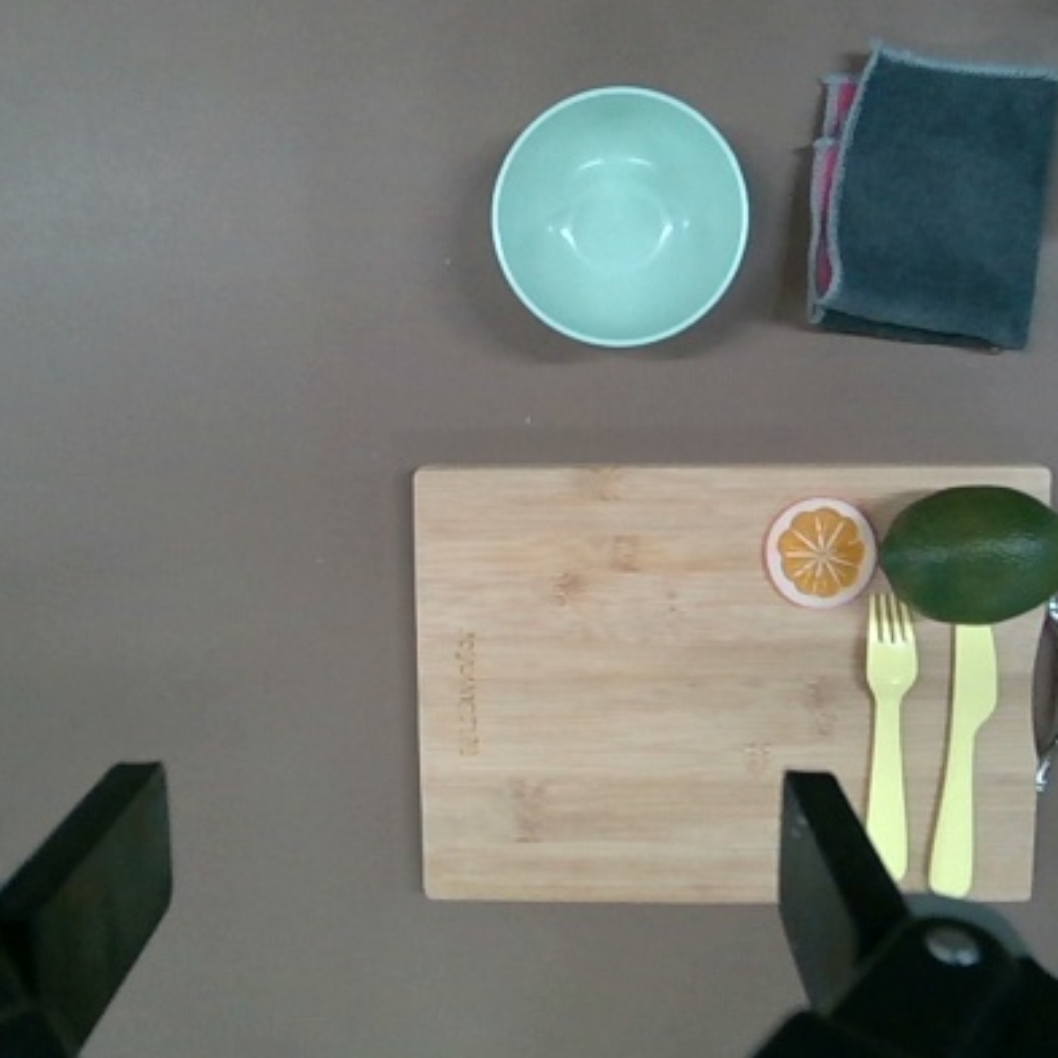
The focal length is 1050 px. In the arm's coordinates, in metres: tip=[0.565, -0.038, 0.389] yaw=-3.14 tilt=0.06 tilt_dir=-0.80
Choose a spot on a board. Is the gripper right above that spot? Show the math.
Board: at (615, 679)
Spot straight below the gripper: (555, 477)
Gap right in the image ≈ 0.030 m
Gap up in the image ≈ -0.108 m
Image right, in the arm's axes = (cos(yaw), sin(yaw)) = (cos(-3.14), sin(-3.14)) = (-1.000, -0.002)
Image up, in the arm's axes = (-sin(yaw), cos(yaw)) = (0.002, -1.000)
Move = gap right × image right + gap up × image up = 0.030 × (-1.000, -0.002) + (-0.108) × (0.002, -1.000) = (-0.030, 0.108) m
New position = tip + move = (0.565, -0.038) + (-0.030, 0.108) = (0.535, 0.070) m
Length of the move = √((-0.030)² + 0.108²) = 0.112 m
Lined up (within 0.02 m)? 0.112 ≥ 0.02, so no
